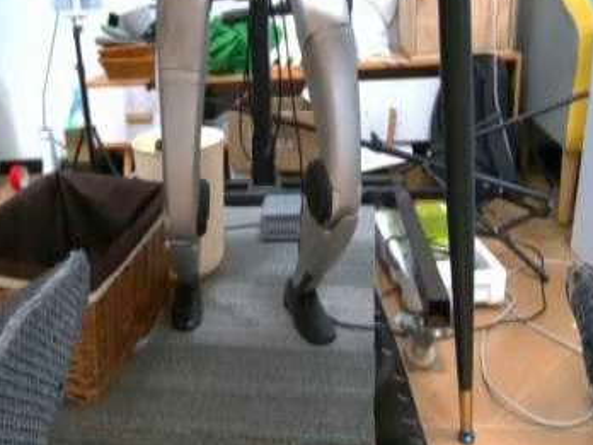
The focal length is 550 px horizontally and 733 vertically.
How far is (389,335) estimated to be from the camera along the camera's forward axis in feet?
3.961

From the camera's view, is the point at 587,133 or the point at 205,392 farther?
the point at 587,133

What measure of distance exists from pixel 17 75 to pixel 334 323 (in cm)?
211.3

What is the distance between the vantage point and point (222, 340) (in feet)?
3.848

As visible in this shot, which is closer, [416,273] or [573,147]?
[416,273]

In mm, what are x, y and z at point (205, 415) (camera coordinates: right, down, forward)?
(-165, 261, 972)

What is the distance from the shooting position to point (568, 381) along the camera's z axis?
3.948ft

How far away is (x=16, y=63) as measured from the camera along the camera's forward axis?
258.4 cm

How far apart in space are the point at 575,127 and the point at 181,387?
145.0 centimetres

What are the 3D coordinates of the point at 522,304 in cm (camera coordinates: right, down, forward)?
(59.8, 16.4, 147.2)

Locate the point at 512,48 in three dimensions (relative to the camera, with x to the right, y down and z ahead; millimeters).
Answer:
(817, -492, 2144)

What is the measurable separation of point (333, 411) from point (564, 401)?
52.6 cm

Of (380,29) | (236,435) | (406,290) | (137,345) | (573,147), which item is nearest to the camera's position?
(236,435)

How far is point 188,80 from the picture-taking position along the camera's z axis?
943 mm

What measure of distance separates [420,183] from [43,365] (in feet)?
6.784

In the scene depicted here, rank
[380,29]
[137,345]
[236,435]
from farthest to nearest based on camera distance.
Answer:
[380,29] → [137,345] → [236,435]

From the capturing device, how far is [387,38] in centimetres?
238.6

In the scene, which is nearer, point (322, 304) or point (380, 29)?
point (322, 304)

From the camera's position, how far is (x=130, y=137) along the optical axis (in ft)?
7.474

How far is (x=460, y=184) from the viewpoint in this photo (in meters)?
0.899

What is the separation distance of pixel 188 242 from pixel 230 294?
0.996ft

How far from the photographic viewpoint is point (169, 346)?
3.789 feet

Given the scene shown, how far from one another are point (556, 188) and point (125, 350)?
5.475ft
